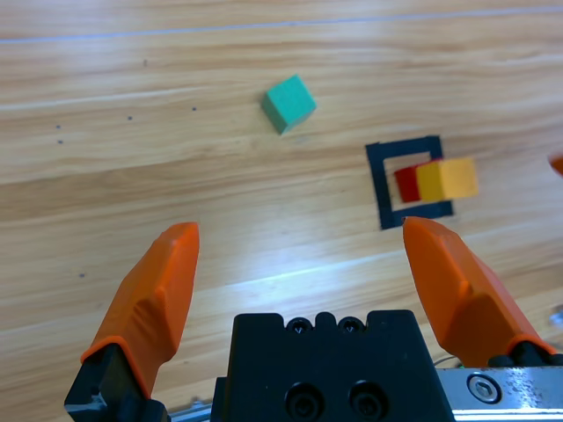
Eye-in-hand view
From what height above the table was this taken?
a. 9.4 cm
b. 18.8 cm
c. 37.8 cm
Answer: c.
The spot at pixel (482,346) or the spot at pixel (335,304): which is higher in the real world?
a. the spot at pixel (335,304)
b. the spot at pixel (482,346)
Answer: b.
